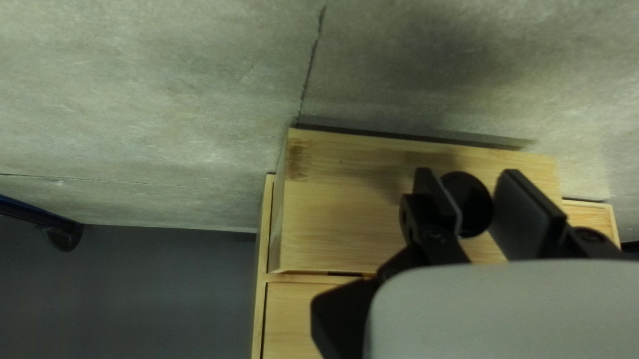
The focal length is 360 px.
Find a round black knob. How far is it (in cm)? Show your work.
Location: (470, 204)
Edge pixels: (460, 171), (480, 233)
Span in the image = √((480 − 460)² + (233 − 171)²) = 65 px
Physical span ≈ 2.9 cm
Distance from the camera = focal length × physical span / span in the image = 360 × 2.9 / 65 = 16.1 cm
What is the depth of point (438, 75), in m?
0.152
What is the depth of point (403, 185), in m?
0.181
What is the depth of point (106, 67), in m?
0.154
